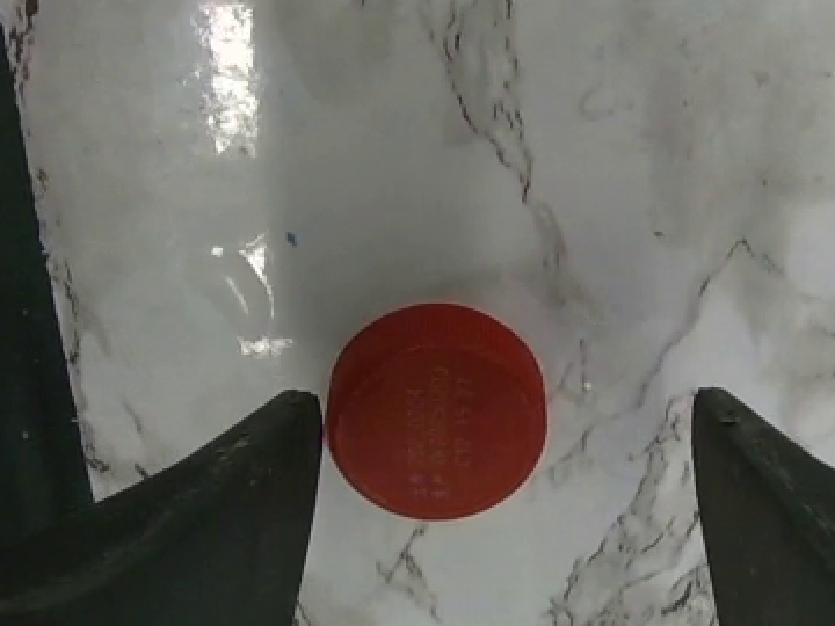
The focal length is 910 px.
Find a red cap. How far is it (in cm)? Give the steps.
Pixel: (437, 423)
Edge pixels: (437, 304), (437, 518)
Span in pixels = 518 - 304 = 214 px
Real span ≈ 4.0 cm
Depth = focal length · real span / span in pixels = 910 · 4.0 / 214 = 17.0 cm
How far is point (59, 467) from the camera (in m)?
0.175
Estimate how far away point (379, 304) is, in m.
0.163
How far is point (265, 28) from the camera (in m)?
0.142
